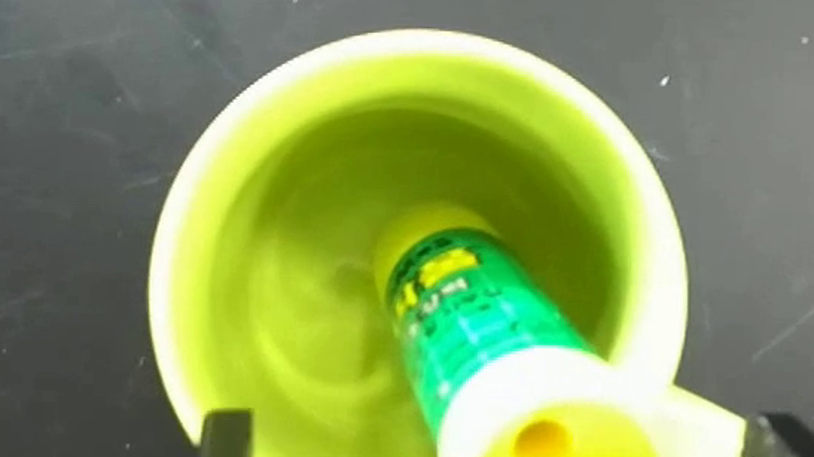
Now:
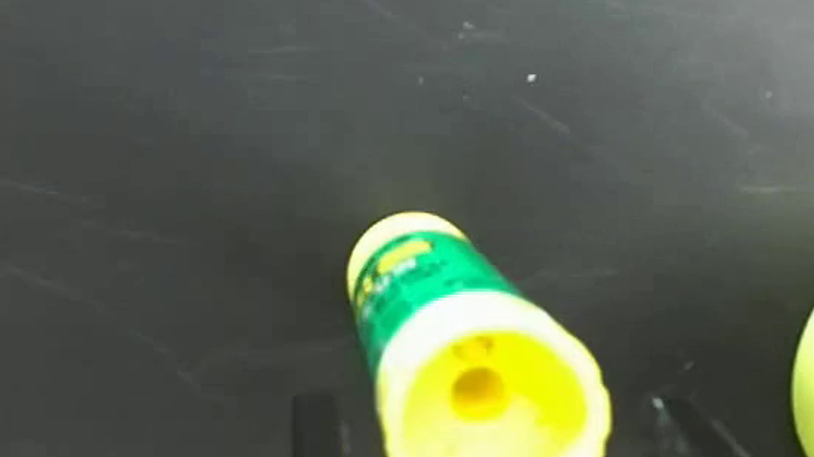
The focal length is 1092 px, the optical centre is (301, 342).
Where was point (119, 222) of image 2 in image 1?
out of view
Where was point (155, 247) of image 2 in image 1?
out of view
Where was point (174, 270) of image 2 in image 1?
out of view
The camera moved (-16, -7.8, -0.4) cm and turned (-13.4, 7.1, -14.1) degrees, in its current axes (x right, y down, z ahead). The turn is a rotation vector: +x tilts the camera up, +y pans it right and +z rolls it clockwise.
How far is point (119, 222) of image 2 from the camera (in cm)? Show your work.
Same point in image 1: out of view, so can't triangulate
Depth ≈ 25.5 cm
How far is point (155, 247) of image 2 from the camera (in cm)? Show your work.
Same point in image 1: out of view, so can't triangulate
Depth ≈ 25.7 cm
